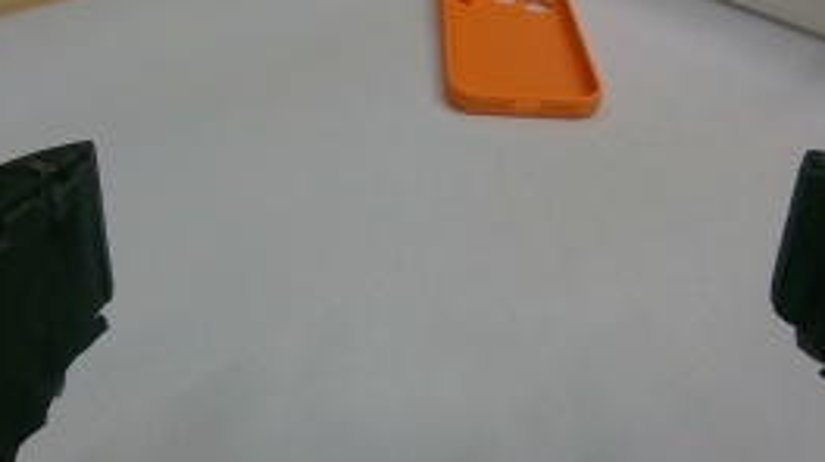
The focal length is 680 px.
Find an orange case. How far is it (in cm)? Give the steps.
Location: (523, 73)
Edge pixels: (445, 40), (582, 40)
Span in pixels = 582 - 445 = 137 px
True span ≈ 7.6 cm
Depth = focal length * true span / span in pixels = 680 * 7.6 / 137 = 37.7 cm
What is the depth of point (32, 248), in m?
0.073
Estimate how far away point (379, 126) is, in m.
0.313
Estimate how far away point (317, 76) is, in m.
0.346
